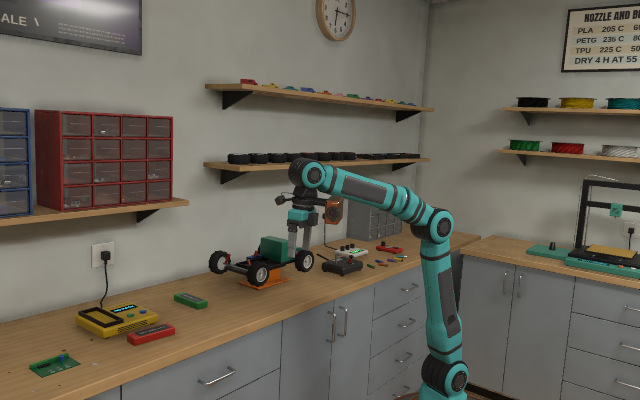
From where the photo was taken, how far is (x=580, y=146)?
113.84 inches

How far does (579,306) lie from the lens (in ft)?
8.612

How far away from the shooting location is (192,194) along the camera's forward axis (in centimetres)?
212.9

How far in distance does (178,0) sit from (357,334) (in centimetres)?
156.3

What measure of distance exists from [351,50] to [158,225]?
151.4cm

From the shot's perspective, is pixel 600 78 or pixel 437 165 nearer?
pixel 600 78

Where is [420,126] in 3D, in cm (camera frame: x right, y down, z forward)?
(71.3, -52.2, 365.7)

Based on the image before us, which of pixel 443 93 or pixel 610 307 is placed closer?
pixel 610 307

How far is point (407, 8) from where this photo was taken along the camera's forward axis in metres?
3.316

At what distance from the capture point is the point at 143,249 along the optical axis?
197.5 centimetres

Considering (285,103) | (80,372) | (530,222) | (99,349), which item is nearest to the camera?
(80,372)

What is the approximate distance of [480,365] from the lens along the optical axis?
2973mm

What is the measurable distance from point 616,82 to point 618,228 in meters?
0.829

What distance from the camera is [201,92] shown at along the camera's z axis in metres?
2.098

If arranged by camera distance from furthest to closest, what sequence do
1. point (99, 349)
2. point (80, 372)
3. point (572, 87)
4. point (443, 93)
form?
point (443, 93) > point (572, 87) > point (99, 349) > point (80, 372)

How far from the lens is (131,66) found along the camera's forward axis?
1.838 meters

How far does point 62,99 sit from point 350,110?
1.649 m

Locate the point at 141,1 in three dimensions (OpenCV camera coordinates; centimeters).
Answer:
(-63.0, -70.1, 181.9)

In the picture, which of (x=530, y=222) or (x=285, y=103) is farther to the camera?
(x=530, y=222)

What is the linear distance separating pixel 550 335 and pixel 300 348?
150.7 cm

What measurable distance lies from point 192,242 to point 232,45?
85.3 centimetres

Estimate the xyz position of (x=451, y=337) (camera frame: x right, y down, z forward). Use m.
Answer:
(0.471, 0.493, 1.847)

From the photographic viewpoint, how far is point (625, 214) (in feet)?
9.617
